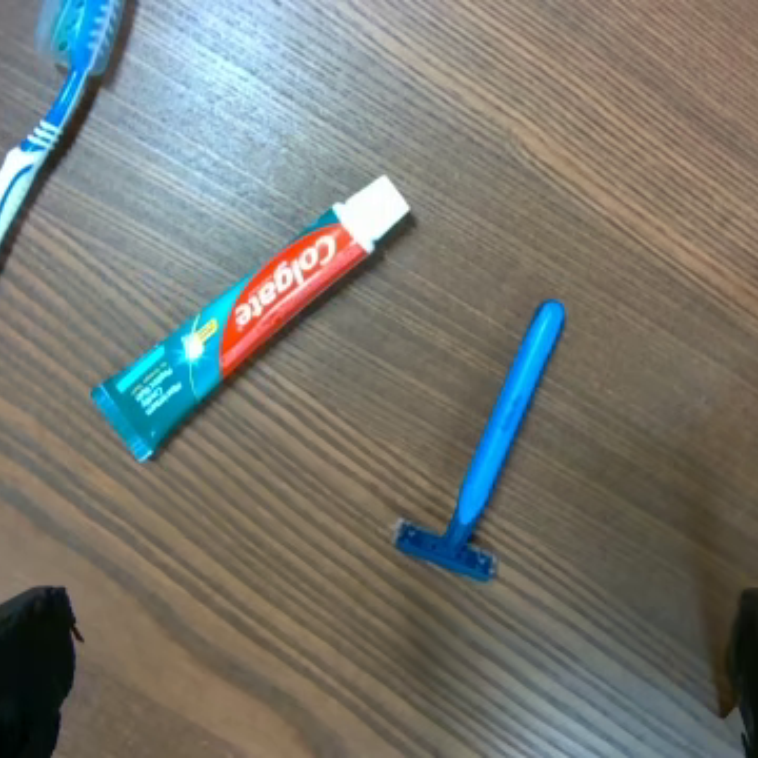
Question: Give me the side offset to the toothpaste tube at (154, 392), measured from the fingertips. Answer in a sentence.
Answer: The TCP must translate sideways to align with the toothpaste tube, by 0.096 metres left.

Question: Give me the side offset to the blue razor at (443, 548), measured from the fingertips. Answer in a sentence.
Answer: The TCP must translate sideways to align with the blue razor at (443, 548), by 0.015 metres right.

Question: 0.08 metres forward along the gripper axis — would that still leave it short of the toothpaste tube? Reply YES or NO.
Answer: YES

Question: After going 0.08 metres forward, am I still short of the blue razor at (443, 548)? Reply YES or NO.
Answer: YES

